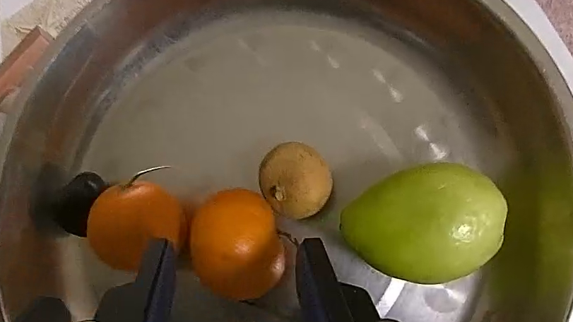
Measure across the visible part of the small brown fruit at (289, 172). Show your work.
Physical size: about 2.7 cm
Edges: (271, 149), (319, 211)
Size in the image = sqrt((319 - 271)^2 + (211 - 149)^2) = 78 px
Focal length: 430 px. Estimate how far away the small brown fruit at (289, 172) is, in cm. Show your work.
Distance from the camera = focal length * physical size / size in the image = 430 * 2.7 / 78 = 14.9 cm
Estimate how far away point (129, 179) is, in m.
0.183
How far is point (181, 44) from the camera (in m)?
0.189
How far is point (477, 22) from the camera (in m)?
0.132
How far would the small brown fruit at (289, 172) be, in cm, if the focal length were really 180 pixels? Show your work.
Distance from the camera = focal length * physical size / size in the image = 180 * 2.7 / 78 = 6.2 cm
